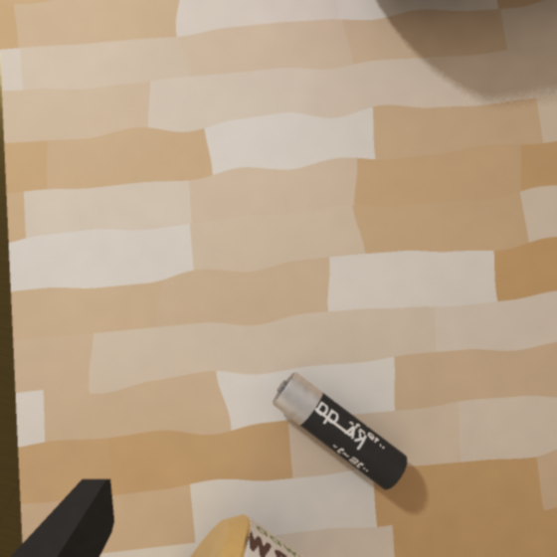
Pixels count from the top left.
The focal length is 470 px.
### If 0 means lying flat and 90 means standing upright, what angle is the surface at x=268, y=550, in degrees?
86

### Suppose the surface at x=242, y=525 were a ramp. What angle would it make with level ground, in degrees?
87

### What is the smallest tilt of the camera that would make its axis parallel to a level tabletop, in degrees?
85

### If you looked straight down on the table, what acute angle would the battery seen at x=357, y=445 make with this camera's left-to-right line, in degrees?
37

